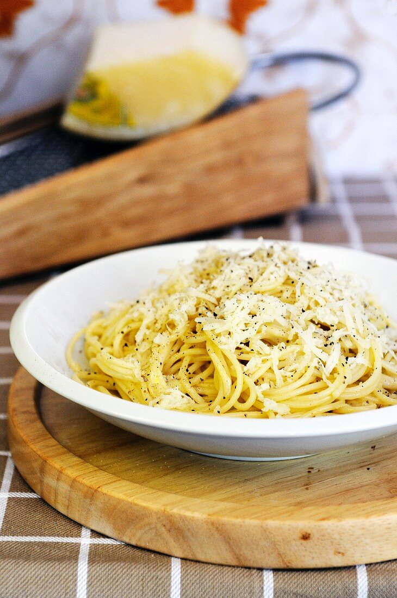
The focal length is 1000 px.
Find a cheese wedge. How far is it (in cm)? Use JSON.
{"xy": [155, 77], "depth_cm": 72.6}
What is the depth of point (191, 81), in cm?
72.3
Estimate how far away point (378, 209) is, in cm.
82.0
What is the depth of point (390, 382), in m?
0.51
